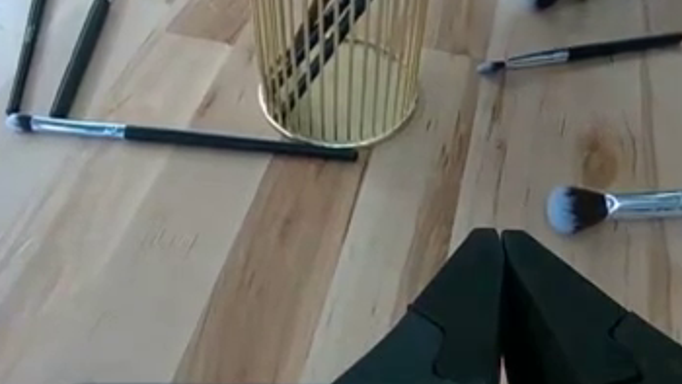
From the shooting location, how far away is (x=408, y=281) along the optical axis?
25.9cm

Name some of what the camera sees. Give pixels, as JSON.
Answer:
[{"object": "wire basket", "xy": [334, 0]}]

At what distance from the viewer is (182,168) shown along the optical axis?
0.959 feet

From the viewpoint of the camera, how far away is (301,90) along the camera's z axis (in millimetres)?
279

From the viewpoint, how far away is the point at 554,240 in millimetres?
268

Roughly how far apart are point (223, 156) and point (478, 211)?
0.12m

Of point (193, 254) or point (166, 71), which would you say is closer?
point (193, 254)

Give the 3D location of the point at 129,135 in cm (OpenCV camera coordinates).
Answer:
(-9.2, -2.6, 30.0)

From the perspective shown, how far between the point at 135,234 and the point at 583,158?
0.667ft

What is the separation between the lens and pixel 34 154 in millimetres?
297

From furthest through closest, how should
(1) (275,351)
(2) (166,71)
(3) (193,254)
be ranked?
(2) (166,71)
(3) (193,254)
(1) (275,351)

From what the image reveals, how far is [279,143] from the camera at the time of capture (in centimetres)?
29.7

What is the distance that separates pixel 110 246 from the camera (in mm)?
270

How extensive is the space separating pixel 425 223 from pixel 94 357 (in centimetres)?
13.4

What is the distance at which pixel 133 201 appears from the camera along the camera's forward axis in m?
0.28

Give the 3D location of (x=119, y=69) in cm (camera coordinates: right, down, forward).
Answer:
(-10.6, -6.1, 32.7)

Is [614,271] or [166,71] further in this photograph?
[166,71]
